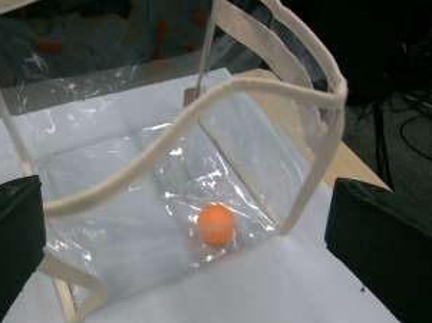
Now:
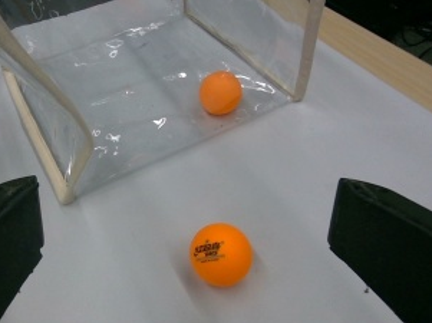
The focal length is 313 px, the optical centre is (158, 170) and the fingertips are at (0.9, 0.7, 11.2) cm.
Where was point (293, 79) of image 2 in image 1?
[284, 212]
